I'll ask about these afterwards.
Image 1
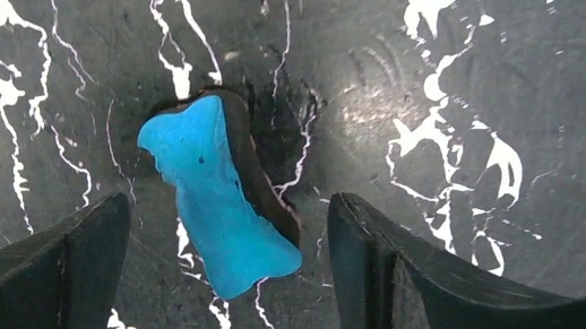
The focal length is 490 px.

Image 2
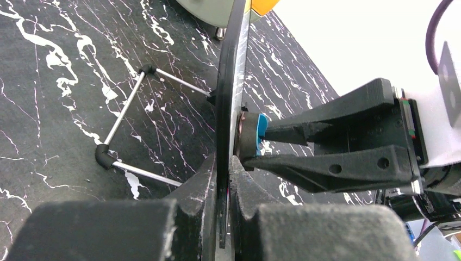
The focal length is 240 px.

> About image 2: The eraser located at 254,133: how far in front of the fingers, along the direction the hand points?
42 millimetres.
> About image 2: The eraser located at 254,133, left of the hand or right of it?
Right.
